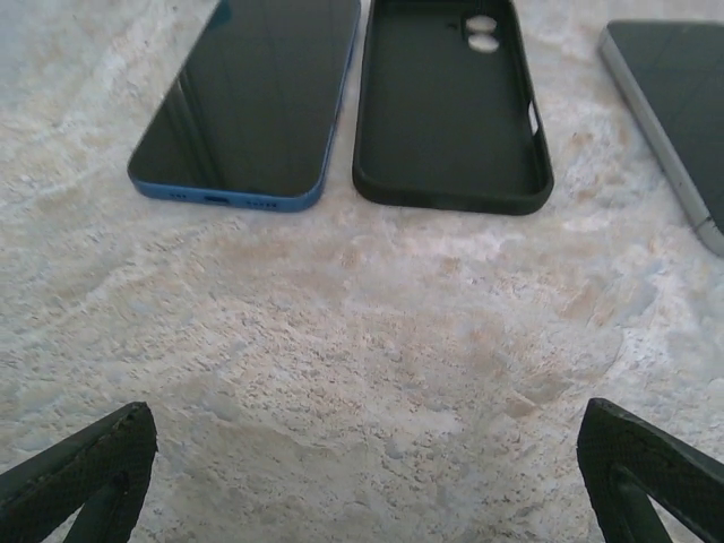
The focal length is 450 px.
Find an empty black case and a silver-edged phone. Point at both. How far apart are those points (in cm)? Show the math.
Empty black case: at (450, 101), depth ~ 18.9 cm
Silver-edged phone: at (679, 114), depth ~ 18.6 cm
Offset across the image ~ 9.7 cm
Depth offset = 18.9 - 18.6 = 0.3 cm
Total distance = sqrt(offset across the image**2 + depth offset**2) = sqrt(9.7**2 + 0.3**2) = 9.7 cm
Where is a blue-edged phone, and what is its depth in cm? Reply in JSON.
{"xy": [253, 101], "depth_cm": 17.9}
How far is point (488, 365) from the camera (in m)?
0.13
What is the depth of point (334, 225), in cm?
15.6
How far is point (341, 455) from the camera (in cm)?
11.4
